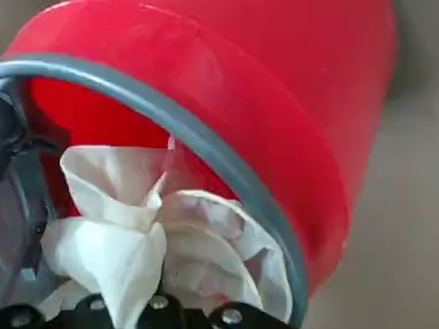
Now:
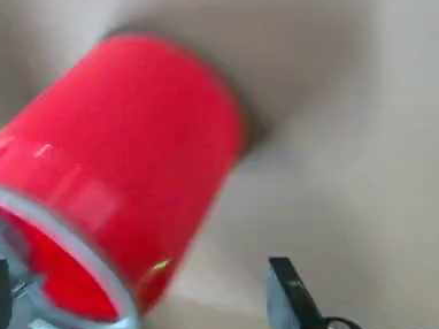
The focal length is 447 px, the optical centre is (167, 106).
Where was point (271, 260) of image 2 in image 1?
on the gripper
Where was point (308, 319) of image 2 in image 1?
on the gripper
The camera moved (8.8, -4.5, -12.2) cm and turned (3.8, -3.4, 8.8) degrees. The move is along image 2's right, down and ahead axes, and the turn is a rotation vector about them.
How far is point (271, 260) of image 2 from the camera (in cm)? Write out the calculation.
Same point in image 1: it moves with the camera, so can't triangulate
Estimated depth ≈ 13.9 cm
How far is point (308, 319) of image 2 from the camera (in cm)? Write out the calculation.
Same point in image 1: it moves with the camera, so can't triangulate
Estimated depth ≈ 10.5 cm
